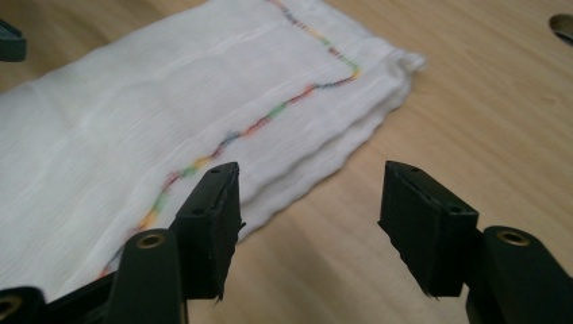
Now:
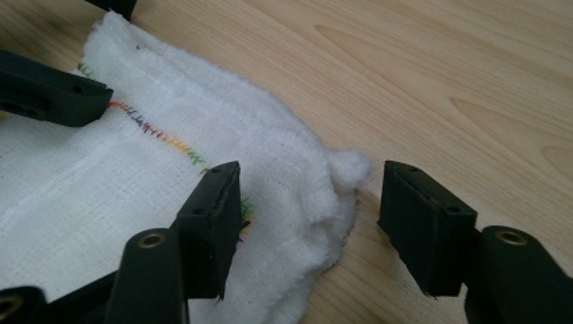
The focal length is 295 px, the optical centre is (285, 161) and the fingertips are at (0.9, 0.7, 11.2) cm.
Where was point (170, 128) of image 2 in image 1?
[310, 25]
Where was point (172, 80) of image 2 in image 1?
[308, 1]
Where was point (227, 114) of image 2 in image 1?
[342, 26]
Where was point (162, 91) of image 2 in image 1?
[301, 5]
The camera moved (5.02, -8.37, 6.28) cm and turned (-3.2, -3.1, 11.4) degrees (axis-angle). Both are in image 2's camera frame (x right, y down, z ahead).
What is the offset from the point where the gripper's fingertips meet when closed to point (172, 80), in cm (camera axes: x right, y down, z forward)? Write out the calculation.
In image 1: (308, 1)
Lens distortion: small
Without the rotation = (308, 1) rotated by (3.2, 3.1, -11.4) degrees = (290, -24)
Shift in x = 290 − 172 = 118 px
Pixels from centre = 290 − 285 = 5 px
Depth = (focal length × move right − pixels from centre × move ahead) ÷ shift = (295 × 5.02 − 5 × 6.28) ÷ 118 = (1480.9 − 31.4) ÷ 118 = 1449.5 ÷ 118 = 12.3 cm
Right of the camera = (x − centre x) × depth ÷ focal length = (172 − 285) × 12.3 ÷ 295 = -4.7 cm
Down from the camera = (y − centre y) × depth ÷ focal length = (80 − 161) × 12.3 ÷ 295 = -3.4 cm
Offset = (right, down, depth) − fingertips = (-4.7, -3.4, 12.3) − (0.9, 0.7, 11.2) = (-5.6, -4.1, 1.1) cm
If I closed now, would that point be between the fingertips? no
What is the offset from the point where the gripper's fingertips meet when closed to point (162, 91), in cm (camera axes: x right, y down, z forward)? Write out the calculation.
In image 1: (301, 5)
Lens distortion: small
Without the rotation = (301, 5) rotated by (3.2, 3.1, -11.4) degrees = (284, -19)
Shift in x = 284 − 162 = 122 px
Pixels from centre = 284 − 285 = -1 px
Depth = (focal length × move right − pixels from centre × move ahead) ÷ shift = (295 × 5.02 − (-1) × 6.28) ÷ 122 = (1480.9 − (-6.28)) ÷ 122 = 1487.18 ÷ 122 = 12.2 cm
Right of the camera = (x − centre x) × depth ÷ focal length = (162 − 285) × 12.2 ÷ 295 = -5.1 cm
Down from the camera = (y − centre y) × depth ÷ focal length = (91 − 161) × 12.2 ÷ 295 = -2.9 cm
Offset = (right, down, depth) − fingertips = (-5.1, -2.9, 12.2) − (0.9, 0.7, 11.2) = (-6.0, -3.6, 1.0) cm
If I closed now, would that point be between the fingertips? no
